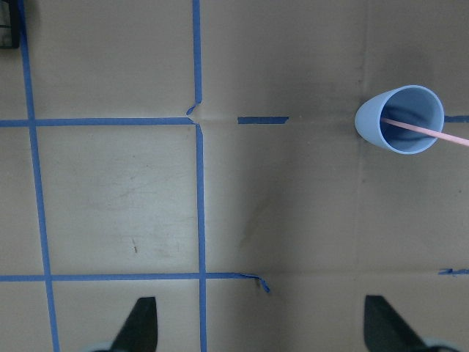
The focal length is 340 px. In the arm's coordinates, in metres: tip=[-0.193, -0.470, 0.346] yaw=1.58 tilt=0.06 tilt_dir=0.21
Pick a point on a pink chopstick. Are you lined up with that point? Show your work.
Pink chopstick: pixel (451, 138)
Spot straight below the gripper: (241, 176)
Gap right in the picture ≈ 0.235 m
Gap up in the picture ≈ 0.061 m
Picture right, in the arm's axes = (cos(yaw), sin(yaw)) = (cos(1.58), sin(1.58)) = (-0.009, 1.000)
Picture up, in the arm's axes = (-sin(yaw), cos(yaw)) = (-1.000, -0.009)
Move = gap right × picture right + gap up × picture up = 0.235 × (-0.009, 1.000) + 0.061 × (-1.000, -0.009) = (-0.063, 0.234) m
Target = tip + move = (-0.193, -0.470) + (-0.063, 0.234) = (-0.256, -0.236) m
Distance to move = √((-0.063)² + 0.234²) = 0.242 m
Lined up (within 0.02 m)? 0.242 ≥ 0.02, so no
